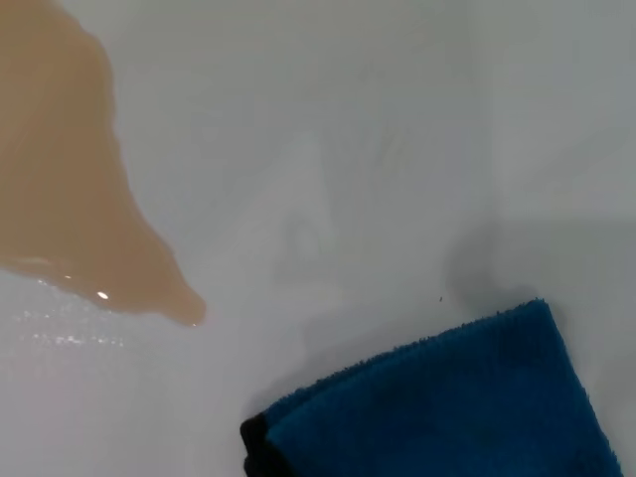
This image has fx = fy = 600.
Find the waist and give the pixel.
I can't tell, because I don't see any waist.
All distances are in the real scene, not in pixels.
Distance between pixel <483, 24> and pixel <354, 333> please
Estimated: 0.127 m.
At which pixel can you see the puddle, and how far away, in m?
<60, 189>, 0.225 m
